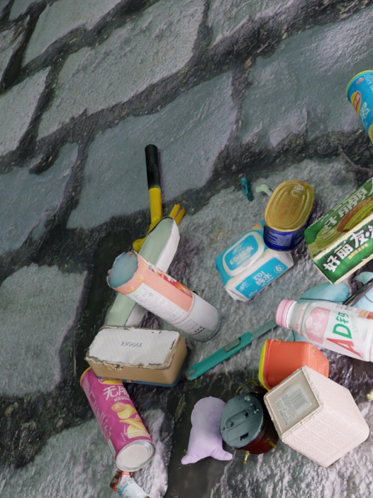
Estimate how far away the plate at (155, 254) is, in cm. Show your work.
Opposite edges: (172, 217), (117, 326)
True span across the view ~ 23.9 cm
Span in the image = sqrt((172 - 117)**2 + (326 - 217)**2) = 122 px
Focal length ~ 650 px
Distance = focal length * true span / span in the image = 650 * 23.9 / 122 = 127.3 cm
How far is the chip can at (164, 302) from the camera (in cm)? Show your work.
Opposite edges: (113, 264), (218, 330)
True span across the view ~ 20.9 cm
Span in the image = sqrt((218 - 113)**2 + (330 - 264)**2) = 124 px
Distance = focal length * true span / span in the image = 650 * 20.9 / 124 = 109.6 cm
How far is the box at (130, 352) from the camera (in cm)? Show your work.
Opposite edges: (88, 349), (185, 360)
True span across the view ~ 17.3 cm
Span in the image = sqrt((185 - 88)**2 + (360 - 349)**2) = 98 px
Distance = focal length * true span / span in the image = 650 * 17.3 / 98 = 114.7 cm
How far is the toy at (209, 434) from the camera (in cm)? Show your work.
Opposite edges: (206, 397), (206, 457)
True span across the view ~ 9.5 cm
Span in the image = 457 - 397 = 60 px
Distance = focal length * true span / span in the image = 650 * 9.5 / 60 = 102.9 cm
